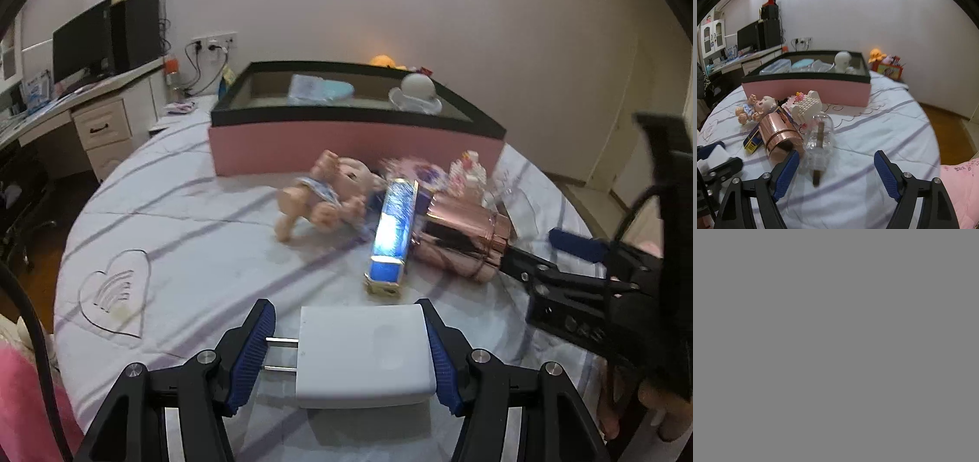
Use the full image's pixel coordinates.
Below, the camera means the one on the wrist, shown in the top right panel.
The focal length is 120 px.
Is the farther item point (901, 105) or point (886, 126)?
point (901, 105)

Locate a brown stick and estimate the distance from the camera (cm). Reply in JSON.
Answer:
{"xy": [819, 137], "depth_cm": 11.7}

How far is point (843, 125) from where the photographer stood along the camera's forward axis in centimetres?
16.3

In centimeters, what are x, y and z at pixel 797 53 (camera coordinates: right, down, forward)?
(-14.2, -21.9, 35.5)

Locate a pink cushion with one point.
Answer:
(967,191)

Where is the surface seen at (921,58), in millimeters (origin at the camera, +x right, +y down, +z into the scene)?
(1038, -724, 1064)

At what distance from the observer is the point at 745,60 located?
2.685ft

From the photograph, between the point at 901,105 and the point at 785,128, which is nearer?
the point at 785,128

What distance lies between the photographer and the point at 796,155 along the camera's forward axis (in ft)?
0.330

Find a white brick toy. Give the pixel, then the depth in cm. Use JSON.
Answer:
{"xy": [806, 107], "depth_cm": 13.0}

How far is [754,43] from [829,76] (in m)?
1.634

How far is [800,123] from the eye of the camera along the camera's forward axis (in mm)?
131

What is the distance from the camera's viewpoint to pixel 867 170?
112 mm

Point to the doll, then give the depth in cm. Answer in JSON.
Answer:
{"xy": [756, 109], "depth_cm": 15.1}

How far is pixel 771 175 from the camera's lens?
64mm

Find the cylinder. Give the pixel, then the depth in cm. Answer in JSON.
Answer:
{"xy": [779, 134], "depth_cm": 10.2}

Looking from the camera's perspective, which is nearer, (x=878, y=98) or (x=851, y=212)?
(x=851, y=212)

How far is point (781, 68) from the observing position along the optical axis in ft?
0.674

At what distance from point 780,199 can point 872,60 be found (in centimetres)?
125.3

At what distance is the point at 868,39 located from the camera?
3.530 ft

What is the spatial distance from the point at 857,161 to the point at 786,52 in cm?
41.5

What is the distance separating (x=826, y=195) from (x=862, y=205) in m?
0.036
